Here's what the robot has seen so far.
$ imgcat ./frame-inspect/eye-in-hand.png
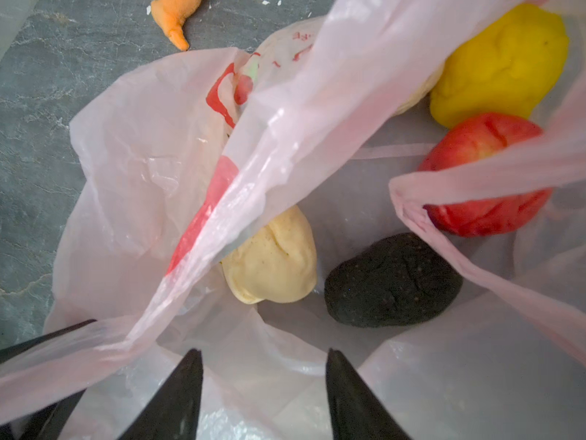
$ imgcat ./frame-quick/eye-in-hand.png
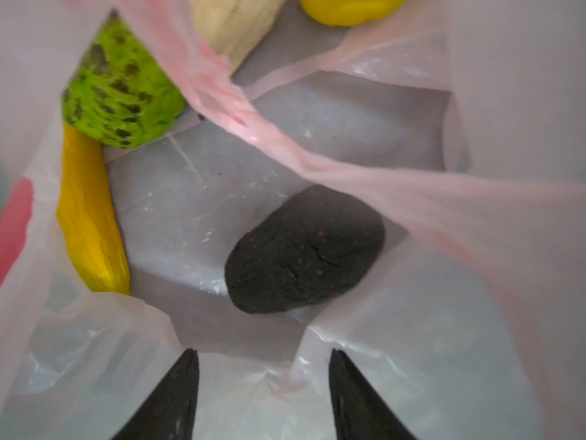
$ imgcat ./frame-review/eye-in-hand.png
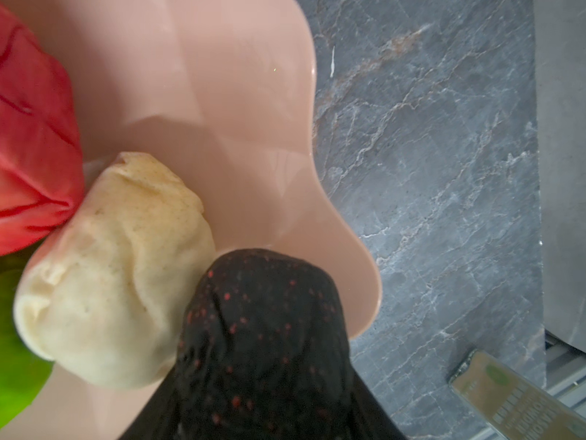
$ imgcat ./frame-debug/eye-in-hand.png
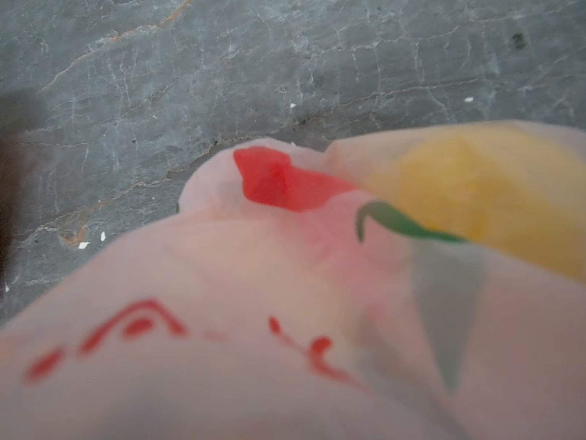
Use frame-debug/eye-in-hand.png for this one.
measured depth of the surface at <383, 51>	6 in
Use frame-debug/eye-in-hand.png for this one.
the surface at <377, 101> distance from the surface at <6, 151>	10 in
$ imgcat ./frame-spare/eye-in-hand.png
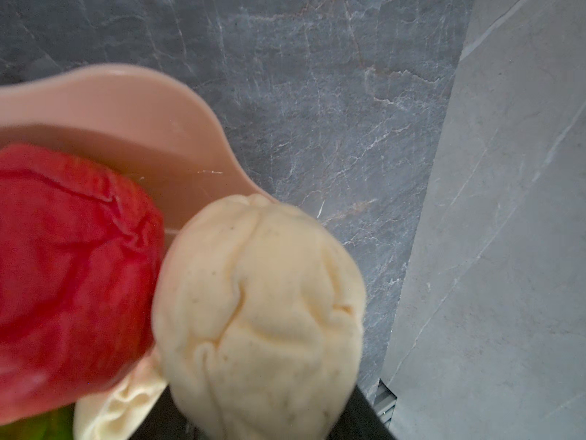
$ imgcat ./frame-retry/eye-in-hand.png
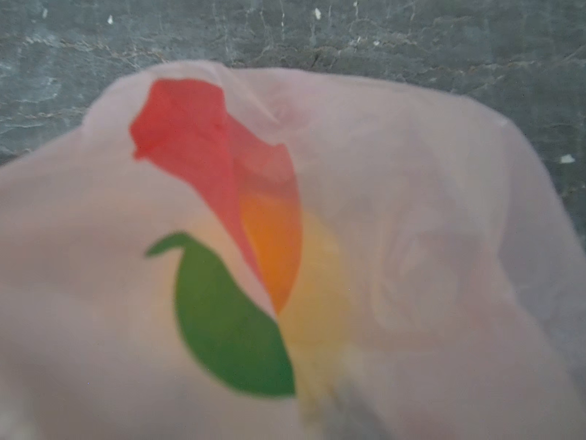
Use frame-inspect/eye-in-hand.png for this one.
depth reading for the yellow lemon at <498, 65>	6 in
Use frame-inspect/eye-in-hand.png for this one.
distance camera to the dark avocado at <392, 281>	6 in
